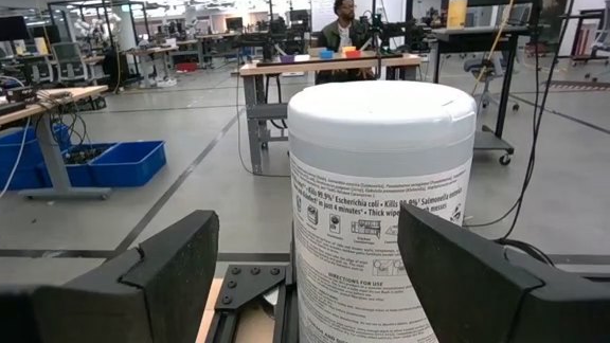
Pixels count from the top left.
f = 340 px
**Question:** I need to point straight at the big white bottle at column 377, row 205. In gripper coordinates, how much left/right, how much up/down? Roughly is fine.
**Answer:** Aligning the claw with the big white bottle at column 377, row 205 in the gripper's own frame takes 4 centimeters to the right and 3 centimeters down.

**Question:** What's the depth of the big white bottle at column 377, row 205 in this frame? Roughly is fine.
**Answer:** The camera is separated from the big white bottle at column 377, row 205 by 17 centimeters.

